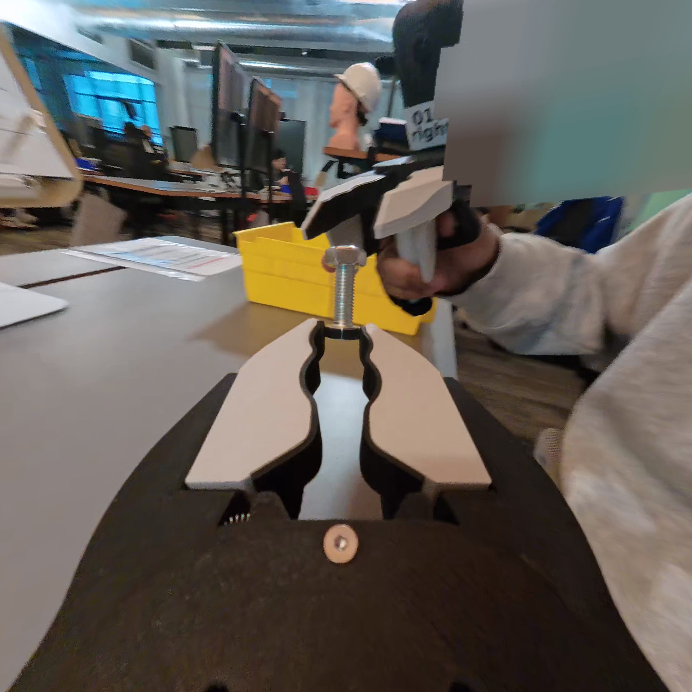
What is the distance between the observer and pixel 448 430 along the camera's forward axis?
0.075 metres

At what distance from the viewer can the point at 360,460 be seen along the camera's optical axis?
3.17 inches

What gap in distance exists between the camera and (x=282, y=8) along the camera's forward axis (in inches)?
147.85

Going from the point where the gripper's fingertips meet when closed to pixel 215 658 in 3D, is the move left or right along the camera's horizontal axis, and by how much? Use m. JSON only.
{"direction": "left", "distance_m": 0.016}

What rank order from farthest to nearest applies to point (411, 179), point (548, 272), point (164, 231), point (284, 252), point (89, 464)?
point (164, 231) > point (284, 252) > point (548, 272) > point (89, 464) > point (411, 179)

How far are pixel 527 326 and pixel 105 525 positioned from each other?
1.042ft

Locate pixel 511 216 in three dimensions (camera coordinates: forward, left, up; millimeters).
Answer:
(3198, -1824, 1423)

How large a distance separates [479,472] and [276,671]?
0.050m

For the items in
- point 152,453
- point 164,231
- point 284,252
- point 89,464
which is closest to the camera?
point 152,453

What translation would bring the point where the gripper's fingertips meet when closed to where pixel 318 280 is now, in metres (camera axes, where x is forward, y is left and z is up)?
(0.267, 0.038, 0.083)

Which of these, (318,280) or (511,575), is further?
(318,280)

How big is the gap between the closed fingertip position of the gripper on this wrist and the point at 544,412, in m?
1.780

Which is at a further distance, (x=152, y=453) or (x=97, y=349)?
(x=97, y=349)

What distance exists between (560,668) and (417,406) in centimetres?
5.2

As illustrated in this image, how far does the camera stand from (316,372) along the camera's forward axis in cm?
10.6

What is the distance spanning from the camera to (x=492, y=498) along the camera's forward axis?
6.0 centimetres

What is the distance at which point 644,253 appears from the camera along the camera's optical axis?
26.3 cm

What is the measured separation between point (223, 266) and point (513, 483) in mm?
654

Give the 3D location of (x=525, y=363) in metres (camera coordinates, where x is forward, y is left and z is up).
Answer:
(2.003, -1.240, -0.121)

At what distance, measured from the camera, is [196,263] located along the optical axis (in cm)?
60.3

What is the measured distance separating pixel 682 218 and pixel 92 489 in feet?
1.569

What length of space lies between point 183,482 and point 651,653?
0.221m

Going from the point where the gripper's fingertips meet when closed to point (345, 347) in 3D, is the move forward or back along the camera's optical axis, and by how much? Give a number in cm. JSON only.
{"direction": "forward", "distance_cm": 22.7}

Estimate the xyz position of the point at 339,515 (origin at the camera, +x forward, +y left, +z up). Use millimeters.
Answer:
(181, 4, -106)

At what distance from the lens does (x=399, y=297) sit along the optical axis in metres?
0.247

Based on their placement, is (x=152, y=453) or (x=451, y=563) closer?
(x=451, y=563)

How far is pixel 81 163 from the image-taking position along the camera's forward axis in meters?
3.485
